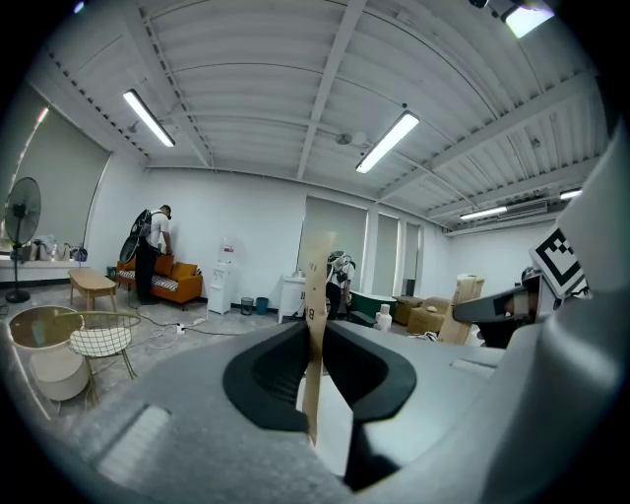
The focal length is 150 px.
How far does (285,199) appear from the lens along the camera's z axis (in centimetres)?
297.8

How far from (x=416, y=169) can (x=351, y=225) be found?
1.797 m

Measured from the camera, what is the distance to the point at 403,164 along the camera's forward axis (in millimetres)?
2143

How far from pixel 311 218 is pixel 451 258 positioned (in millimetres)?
4839

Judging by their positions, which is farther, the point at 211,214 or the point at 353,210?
the point at 353,210

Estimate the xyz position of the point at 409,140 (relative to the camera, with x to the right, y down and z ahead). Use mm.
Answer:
(1340, -1541, 1593)

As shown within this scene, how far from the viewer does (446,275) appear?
3.843 meters

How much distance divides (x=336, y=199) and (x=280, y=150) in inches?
62.76

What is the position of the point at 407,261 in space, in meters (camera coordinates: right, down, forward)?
(2.527, 0.317, 3.678)

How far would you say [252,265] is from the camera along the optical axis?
2710 millimetres

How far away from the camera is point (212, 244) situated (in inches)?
100.31

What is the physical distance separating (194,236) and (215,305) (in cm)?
141.9

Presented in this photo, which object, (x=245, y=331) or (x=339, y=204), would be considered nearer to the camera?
(x=245, y=331)

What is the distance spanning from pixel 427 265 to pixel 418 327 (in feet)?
7.283

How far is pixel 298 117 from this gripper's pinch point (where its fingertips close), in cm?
220.8

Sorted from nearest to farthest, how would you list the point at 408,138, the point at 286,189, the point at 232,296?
the point at 408,138
the point at 232,296
the point at 286,189

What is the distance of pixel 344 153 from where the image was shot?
2.175 metres

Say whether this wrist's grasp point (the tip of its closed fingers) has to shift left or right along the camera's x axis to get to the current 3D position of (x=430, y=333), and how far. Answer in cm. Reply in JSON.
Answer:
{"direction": "right", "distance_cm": 112.2}

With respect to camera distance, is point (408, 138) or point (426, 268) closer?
point (408, 138)

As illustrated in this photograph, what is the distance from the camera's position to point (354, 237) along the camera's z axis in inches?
134.58

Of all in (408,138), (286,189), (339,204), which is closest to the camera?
(408,138)

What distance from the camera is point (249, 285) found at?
265.5 cm

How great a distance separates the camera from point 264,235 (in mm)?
2816

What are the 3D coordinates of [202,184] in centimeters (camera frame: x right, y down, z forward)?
(-237.0, -138.2, 255.9)

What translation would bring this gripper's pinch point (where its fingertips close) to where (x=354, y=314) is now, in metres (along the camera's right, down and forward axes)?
(0.127, 0.164, 0.357)

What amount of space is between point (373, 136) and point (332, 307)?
2.552m

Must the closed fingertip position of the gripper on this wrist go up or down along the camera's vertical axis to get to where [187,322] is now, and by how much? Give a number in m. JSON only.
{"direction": "down", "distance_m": 0.955}
